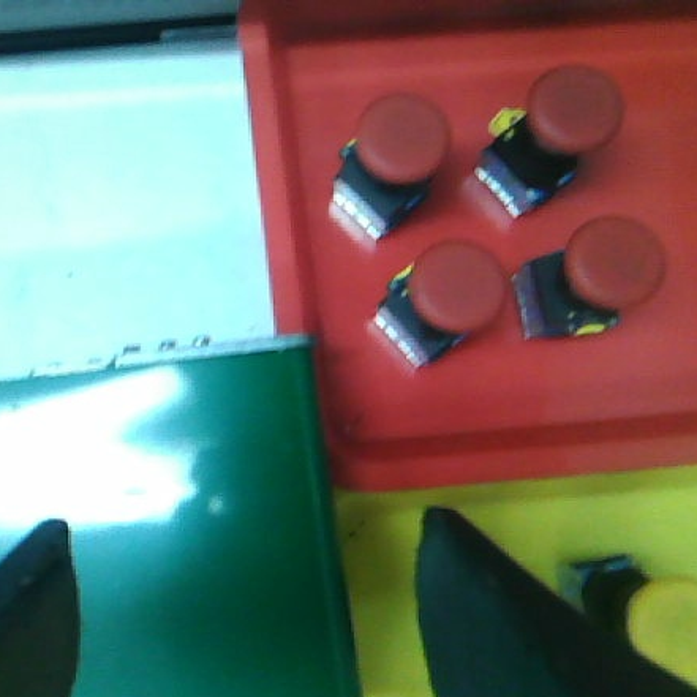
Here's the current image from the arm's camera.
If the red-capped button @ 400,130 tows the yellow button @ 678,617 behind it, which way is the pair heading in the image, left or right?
left
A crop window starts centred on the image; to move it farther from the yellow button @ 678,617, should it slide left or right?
left
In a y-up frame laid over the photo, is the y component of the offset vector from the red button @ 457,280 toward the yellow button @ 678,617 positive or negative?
negative
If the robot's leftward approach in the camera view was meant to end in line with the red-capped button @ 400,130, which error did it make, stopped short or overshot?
overshot
